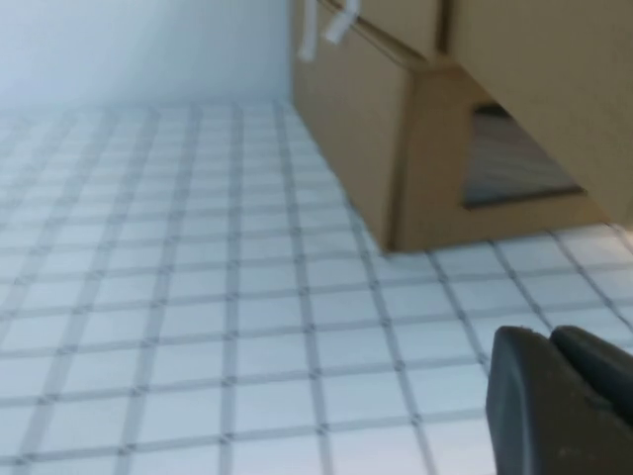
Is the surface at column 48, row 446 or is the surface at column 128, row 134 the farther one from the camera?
My answer is the surface at column 128, row 134.

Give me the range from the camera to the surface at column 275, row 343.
Roughly 14.9 inches from the viewpoint.

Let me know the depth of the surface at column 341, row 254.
Its depth is about 18.2 inches.

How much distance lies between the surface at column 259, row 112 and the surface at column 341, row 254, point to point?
My estimate is 12.7 inches.

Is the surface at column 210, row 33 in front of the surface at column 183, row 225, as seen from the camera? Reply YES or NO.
NO.

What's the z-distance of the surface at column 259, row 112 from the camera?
28.4 inches from the camera.

